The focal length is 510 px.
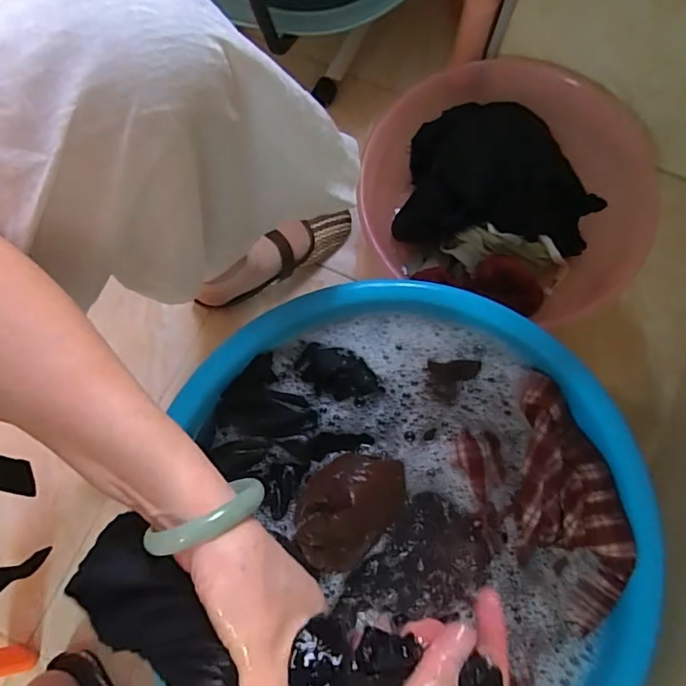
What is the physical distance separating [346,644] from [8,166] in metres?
0.300

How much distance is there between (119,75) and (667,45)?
2.111ft

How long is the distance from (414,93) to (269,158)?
1.204ft

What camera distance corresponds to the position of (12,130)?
0.252m

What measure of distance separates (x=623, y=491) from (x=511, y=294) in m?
0.271

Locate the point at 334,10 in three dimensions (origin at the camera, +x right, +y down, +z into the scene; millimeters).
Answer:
(-11, -409, 633)

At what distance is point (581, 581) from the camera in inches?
19.91

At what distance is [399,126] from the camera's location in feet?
2.214

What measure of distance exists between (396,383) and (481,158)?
1.137ft

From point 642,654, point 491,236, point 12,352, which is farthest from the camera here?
point 491,236

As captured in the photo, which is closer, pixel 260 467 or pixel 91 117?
pixel 91 117

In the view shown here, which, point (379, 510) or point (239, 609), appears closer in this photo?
point (239, 609)

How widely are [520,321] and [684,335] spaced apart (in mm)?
311

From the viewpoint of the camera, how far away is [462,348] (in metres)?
0.558

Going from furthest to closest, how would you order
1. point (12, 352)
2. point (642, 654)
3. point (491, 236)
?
point (491, 236)
point (642, 654)
point (12, 352)

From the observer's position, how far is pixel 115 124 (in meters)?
0.256

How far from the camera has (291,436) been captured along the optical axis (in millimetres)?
542

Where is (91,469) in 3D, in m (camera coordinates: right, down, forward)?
(-0.130, 0.065, 0.265)

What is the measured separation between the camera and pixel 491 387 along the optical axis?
1.805 ft

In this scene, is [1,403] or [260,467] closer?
[1,403]

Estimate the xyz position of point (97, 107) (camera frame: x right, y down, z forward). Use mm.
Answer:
(-119, -114, 250)

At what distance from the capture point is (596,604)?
1.635 feet

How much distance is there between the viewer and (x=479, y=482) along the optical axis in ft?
1.722
